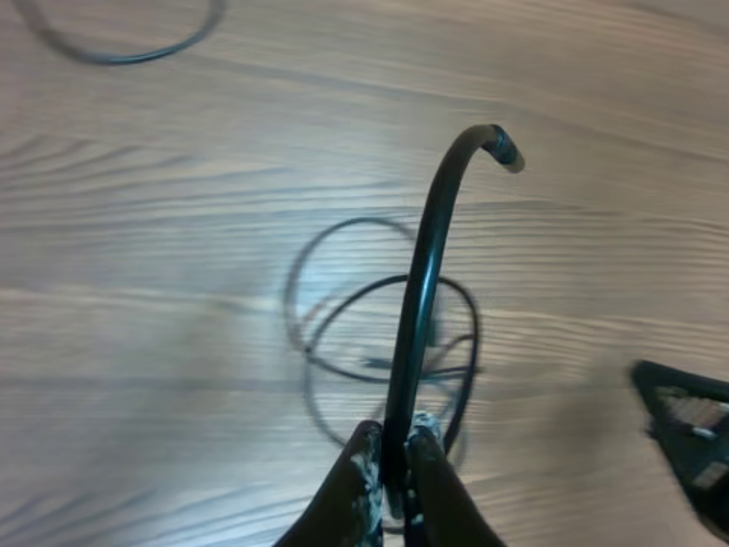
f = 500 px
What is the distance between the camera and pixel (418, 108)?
About 496 mm from the camera.

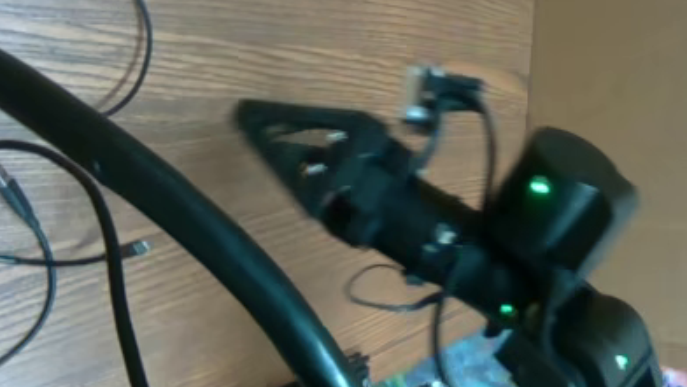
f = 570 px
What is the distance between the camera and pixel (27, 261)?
About 446 mm from the camera.

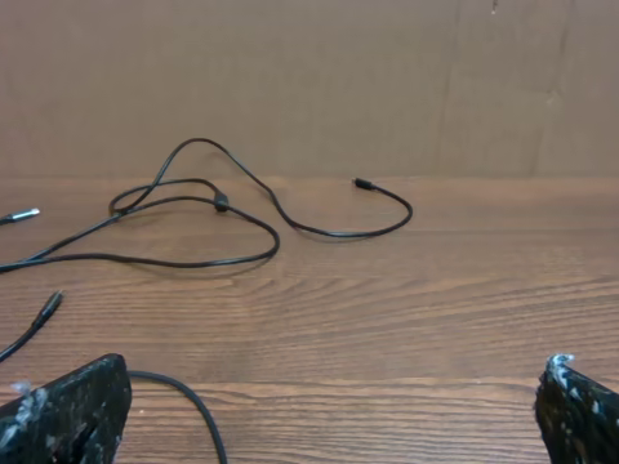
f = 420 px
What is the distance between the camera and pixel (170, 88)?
About 575 mm from the camera.

